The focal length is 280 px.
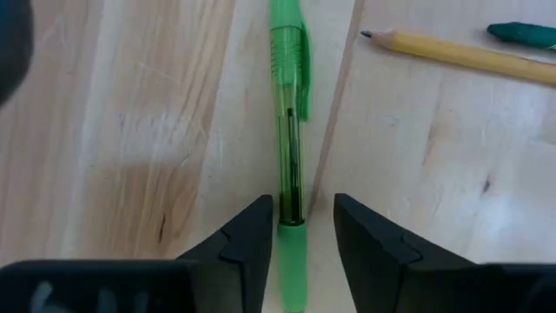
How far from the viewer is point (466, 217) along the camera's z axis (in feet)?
0.395

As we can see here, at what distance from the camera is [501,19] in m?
0.113

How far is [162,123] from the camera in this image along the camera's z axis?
3.91 inches

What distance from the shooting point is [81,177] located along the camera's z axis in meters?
0.097

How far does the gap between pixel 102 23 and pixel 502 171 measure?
0.166 meters

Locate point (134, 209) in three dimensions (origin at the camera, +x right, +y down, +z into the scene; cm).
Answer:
(-5.3, 1.8, 10.1)

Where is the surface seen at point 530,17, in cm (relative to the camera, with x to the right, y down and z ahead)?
(10.3, -5.8, 11.5)

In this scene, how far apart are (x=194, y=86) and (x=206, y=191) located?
38 mm

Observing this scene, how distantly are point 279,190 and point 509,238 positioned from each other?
0.107 meters

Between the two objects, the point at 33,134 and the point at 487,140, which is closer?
the point at 33,134

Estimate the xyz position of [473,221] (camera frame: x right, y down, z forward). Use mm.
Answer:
(84, 27, 121)

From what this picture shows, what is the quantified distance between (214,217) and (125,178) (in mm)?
34

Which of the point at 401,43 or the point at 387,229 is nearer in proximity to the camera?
the point at 387,229

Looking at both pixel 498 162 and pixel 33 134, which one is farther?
pixel 498 162

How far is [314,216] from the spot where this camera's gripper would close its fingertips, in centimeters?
0.5

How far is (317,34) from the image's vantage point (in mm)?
104

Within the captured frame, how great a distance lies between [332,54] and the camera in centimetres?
10.5

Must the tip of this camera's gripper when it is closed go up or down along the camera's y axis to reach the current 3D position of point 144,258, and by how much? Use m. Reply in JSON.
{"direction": "down", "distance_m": 0.018}

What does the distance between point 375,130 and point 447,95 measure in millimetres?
34

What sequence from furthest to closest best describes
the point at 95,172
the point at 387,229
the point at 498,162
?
the point at 498,162 > the point at 95,172 > the point at 387,229

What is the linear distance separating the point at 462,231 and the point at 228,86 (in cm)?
11.5

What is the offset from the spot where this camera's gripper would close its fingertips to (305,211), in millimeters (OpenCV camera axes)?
(0, 1, 1)

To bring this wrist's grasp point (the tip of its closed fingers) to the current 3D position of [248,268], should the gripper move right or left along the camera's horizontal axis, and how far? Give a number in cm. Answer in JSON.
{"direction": "left", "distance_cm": 1.7}

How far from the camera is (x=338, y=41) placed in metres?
0.105

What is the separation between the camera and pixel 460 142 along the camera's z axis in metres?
0.116

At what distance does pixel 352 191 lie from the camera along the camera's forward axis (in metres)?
0.112

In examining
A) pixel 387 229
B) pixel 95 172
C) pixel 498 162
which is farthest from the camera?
pixel 498 162
